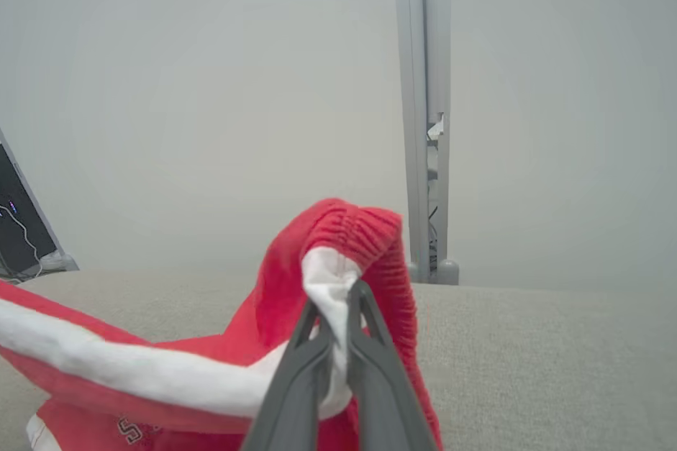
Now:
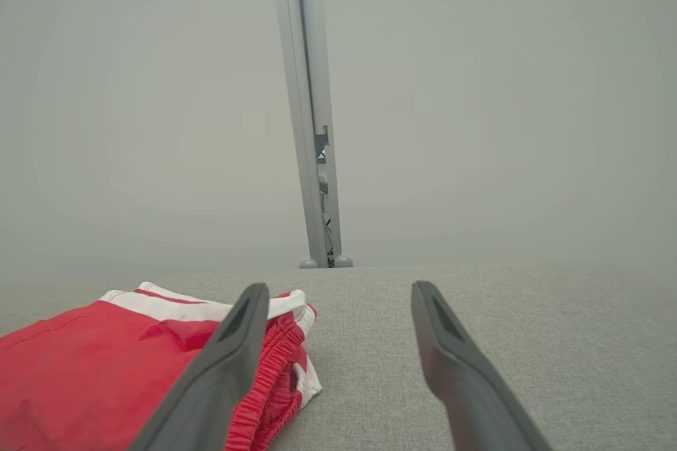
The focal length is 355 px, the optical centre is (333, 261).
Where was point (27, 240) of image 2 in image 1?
[146, 222]
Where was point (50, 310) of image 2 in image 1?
[153, 308]
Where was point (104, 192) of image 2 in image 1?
[211, 180]
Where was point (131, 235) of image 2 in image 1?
[233, 222]
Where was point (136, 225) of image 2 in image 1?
[238, 213]
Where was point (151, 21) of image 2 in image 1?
[257, 1]
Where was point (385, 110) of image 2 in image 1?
[518, 86]
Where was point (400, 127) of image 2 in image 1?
[535, 107]
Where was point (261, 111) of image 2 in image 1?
[368, 94]
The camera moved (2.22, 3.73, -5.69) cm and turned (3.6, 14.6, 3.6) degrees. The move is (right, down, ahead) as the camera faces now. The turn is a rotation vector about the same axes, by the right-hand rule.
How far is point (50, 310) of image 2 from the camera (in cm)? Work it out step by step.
Same point in image 1: (153, 308)
Lens distortion: small
Corrected for the turn = (153, 308) rotated by (-3.6, -14.6, -3.6) degrees = (21, 359)
Parallax in y = 359 - 310 = 49 px
Pixels from centre = 359 - 261 = 98 px
Depth = (focal length · move down - pixels from centre · move ahead) / parallax = (355 · 3.73 - 98 · (-5.69)) / 49 = (1324.15 - (-557.62)) / 49 = 1881.77 / 49 = 38.4 cm
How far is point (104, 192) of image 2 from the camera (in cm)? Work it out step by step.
Same point in image 1: (211, 180)
Lens distortion: small
Corrected for the turn = (211, 180) rotated by (-3.6, -14.6, -3.6) degrees = (95, 206)
Parallax in y = 206 - 192 = 14 px
Pixels from centre = 206 - 261 = -55 px
Depth = (focal length · move down - pixels from centre · move ahead) / parallax = (355 · 3.73 - (-55) · (-5.69)) / 14 = (1324.15 - 312.95) / 14 = 1011.2 / 14 = 72.2 cm
